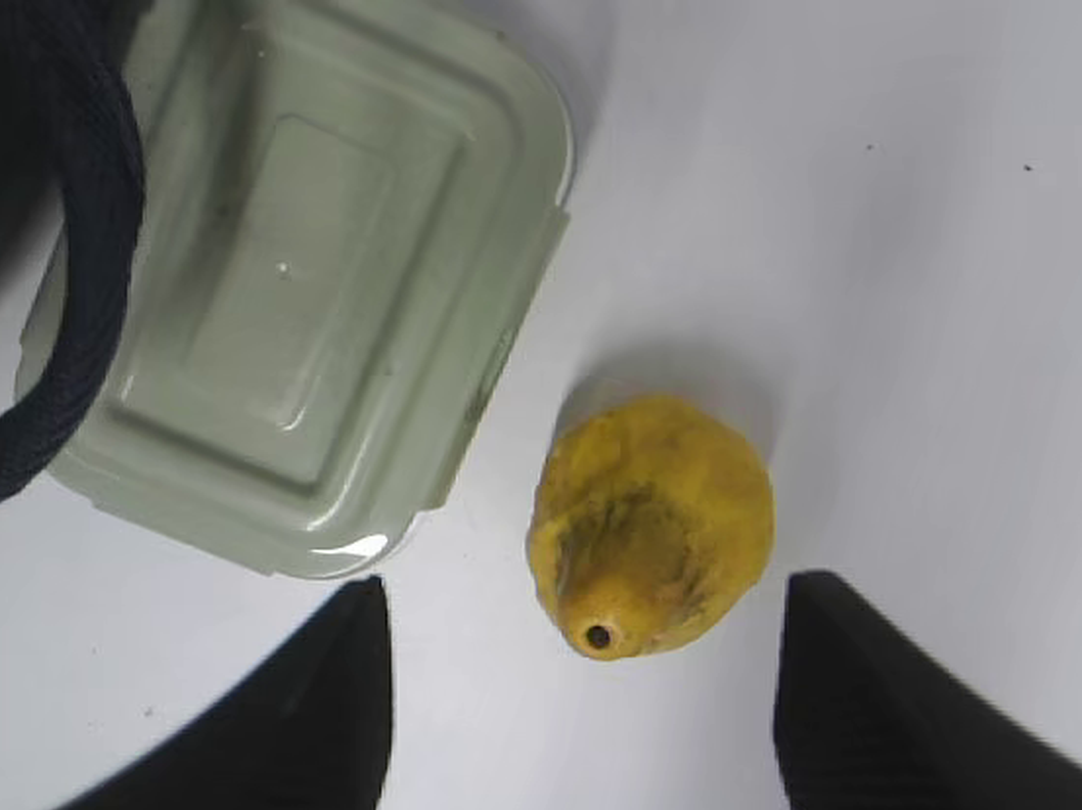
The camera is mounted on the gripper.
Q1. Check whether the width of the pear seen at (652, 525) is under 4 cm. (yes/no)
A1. no

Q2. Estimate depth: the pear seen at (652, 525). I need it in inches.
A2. The pear seen at (652, 525) sits about 9.1 in away.

